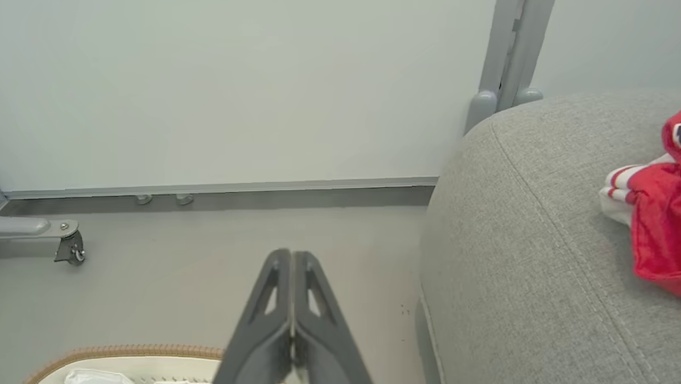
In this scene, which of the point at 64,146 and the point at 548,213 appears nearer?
the point at 548,213

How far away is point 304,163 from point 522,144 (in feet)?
1.566

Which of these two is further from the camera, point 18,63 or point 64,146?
point 64,146

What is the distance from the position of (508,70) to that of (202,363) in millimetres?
634

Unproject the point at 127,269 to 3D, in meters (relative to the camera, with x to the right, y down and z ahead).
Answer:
(-0.416, 0.146, 0.749)

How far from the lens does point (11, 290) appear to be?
0.700 m

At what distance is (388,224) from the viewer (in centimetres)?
84.3

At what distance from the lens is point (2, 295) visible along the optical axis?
2.259 ft

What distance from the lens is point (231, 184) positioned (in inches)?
32.86

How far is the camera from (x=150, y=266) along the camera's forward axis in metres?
0.752

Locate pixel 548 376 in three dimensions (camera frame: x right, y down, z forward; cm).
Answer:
(12.4, 10.9, 24.8)

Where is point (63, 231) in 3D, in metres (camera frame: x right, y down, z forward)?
(-0.543, 0.071, 0.739)

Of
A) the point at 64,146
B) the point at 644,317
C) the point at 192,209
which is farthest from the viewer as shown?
the point at 192,209

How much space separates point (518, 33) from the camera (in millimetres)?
696

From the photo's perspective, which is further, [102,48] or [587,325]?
[102,48]

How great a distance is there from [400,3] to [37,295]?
2.639ft

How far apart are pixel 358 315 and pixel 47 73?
688 mm

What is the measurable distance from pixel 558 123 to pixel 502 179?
0.073 metres

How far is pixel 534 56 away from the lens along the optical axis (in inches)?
28.00

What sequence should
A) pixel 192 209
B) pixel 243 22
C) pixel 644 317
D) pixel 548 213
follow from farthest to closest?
pixel 192 209
pixel 243 22
pixel 548 213
pixel 644 317

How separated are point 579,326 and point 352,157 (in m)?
0.585

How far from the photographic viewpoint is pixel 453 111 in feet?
2.487

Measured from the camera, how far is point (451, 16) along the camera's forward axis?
676 mm
